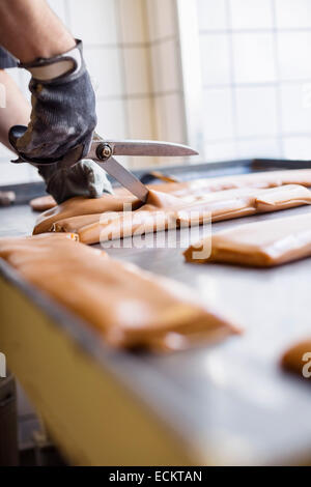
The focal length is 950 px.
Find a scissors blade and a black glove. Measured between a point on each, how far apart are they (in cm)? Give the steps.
Scissors blade: pixel (143, 148), depth ≈ 132.0 cm
Black glove: pixel (58, 109), depth ≈ 112.7 cm
Gap in the image plane ≈ 10.2 cm
Depth gap = 132.0 - 112.7 = 19.3 cm
Distance = sqrt(gap in the image plane^2 + depth gap^2) = sqrt(10.2^2 + 19.3^2) = 21.8 cm
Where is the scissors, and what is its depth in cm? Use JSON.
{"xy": [109, 161], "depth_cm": 128.3}
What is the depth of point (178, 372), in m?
0.787
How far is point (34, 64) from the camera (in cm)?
108.6
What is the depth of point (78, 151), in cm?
118.9
